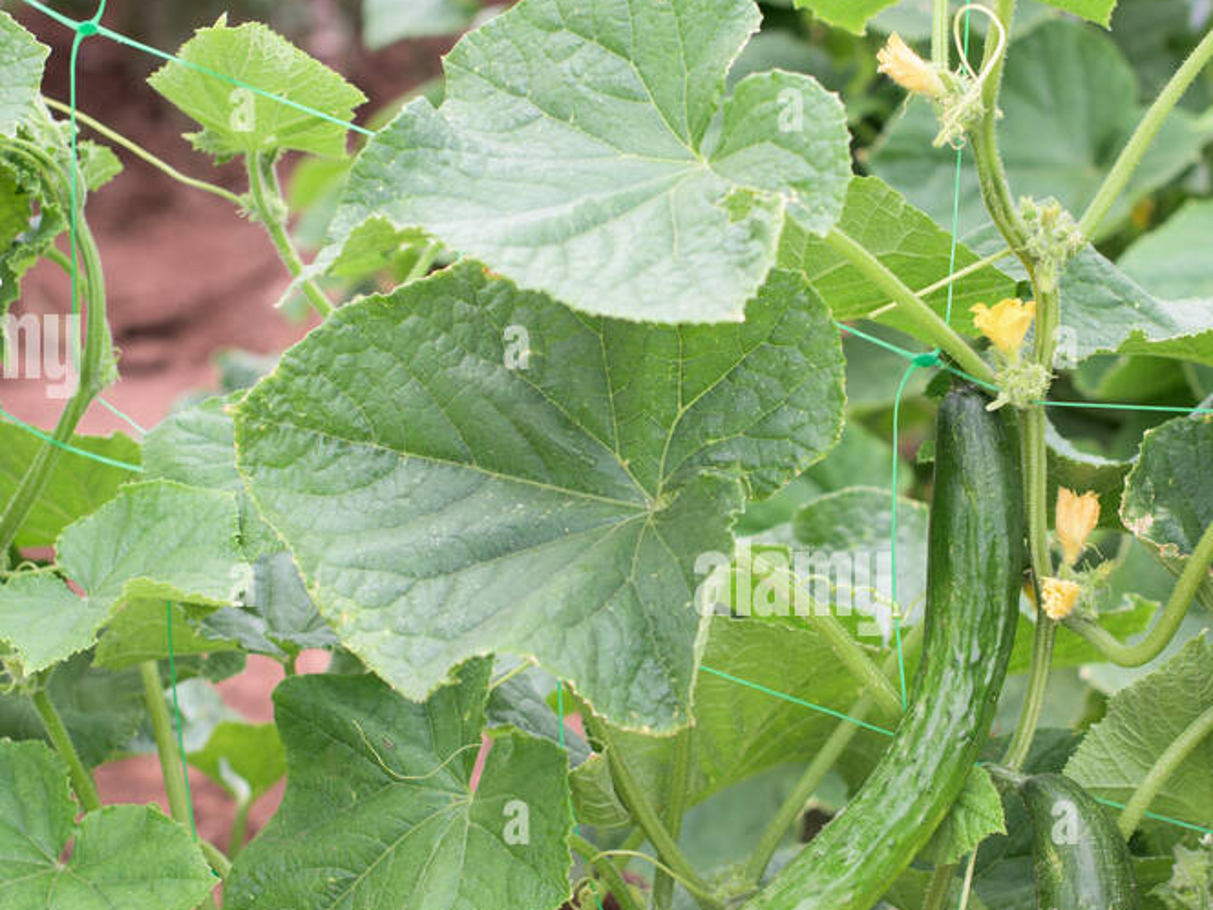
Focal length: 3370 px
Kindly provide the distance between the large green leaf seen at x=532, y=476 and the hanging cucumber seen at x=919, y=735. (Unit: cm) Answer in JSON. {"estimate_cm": 15.6}
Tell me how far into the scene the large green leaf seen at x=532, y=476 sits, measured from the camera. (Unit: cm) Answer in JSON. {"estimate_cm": 112.5}
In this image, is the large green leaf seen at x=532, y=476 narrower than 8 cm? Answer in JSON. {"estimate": false}
